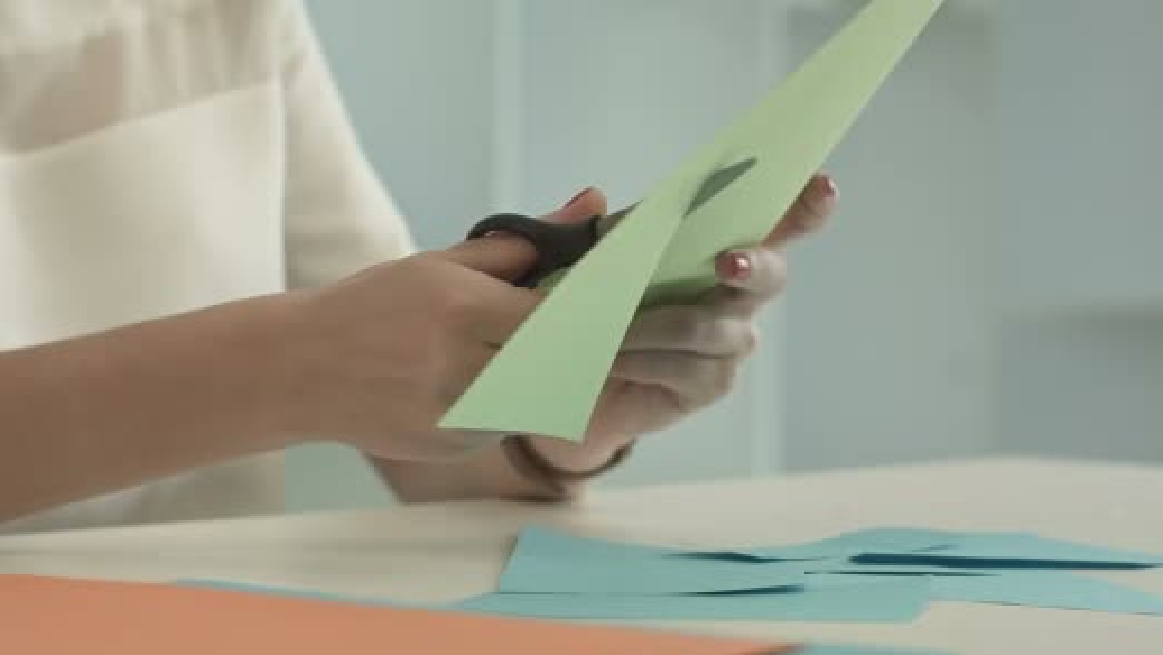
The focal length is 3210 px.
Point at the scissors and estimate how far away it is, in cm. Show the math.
Pixel: (585, 232)
Edge pixels: (469, 238), (754, 167)
Span in pixels = √((754 − 469)² + (238 − 167)²) = 294 px
True span ≈ 13.2 cm
Depth = focal length × true span / span in pixels = 3210 × 13.2 / 294 = 144.1 cm
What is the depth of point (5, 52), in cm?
176.7
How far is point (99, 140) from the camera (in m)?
1.820
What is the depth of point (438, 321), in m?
1.390
